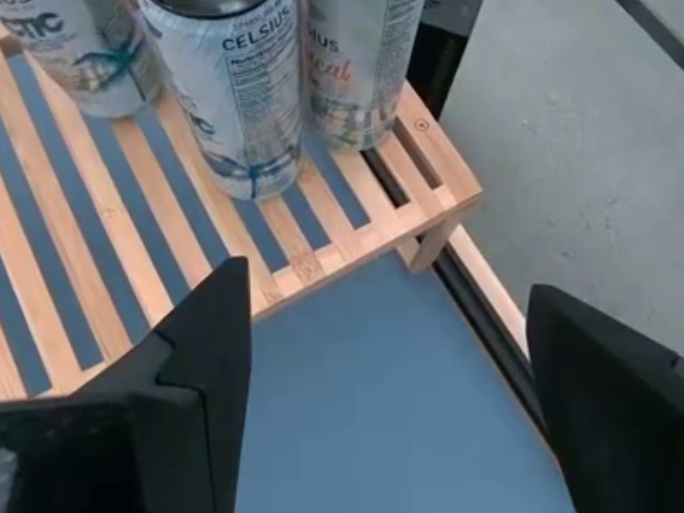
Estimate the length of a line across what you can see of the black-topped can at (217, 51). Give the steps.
Real span ≈ 5.0 cm
Edge pixels: (168, 64), (297, 31)
Apparent span = √((297 - 168)² + (64 - 31)²) = 133 px
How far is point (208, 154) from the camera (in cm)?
28.0
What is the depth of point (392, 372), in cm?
45.5
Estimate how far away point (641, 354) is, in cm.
7.6
